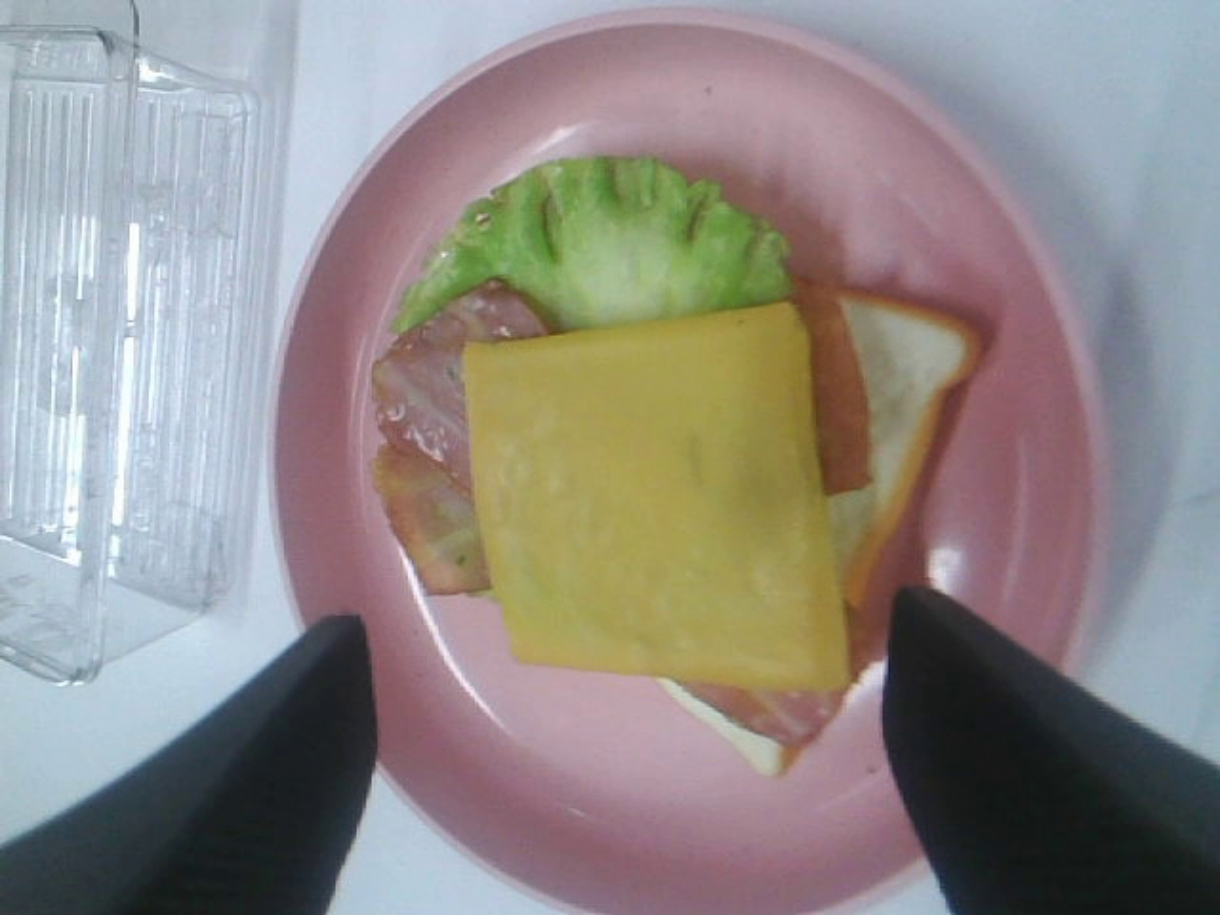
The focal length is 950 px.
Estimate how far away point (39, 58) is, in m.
0.337
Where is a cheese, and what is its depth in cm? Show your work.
Location: (650, 504)
Endpoints: (629, 327), (674, 676)
Size in the image = √((674 - 629)² + (676 - 327)²) = 352 px
Actual size ≈ 7.4 cm
Depth = focal length · actual size / size in the image = 950 · 7.4 / 352 = 20.0 cm
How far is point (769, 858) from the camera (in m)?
0.222
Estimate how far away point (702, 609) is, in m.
0.194
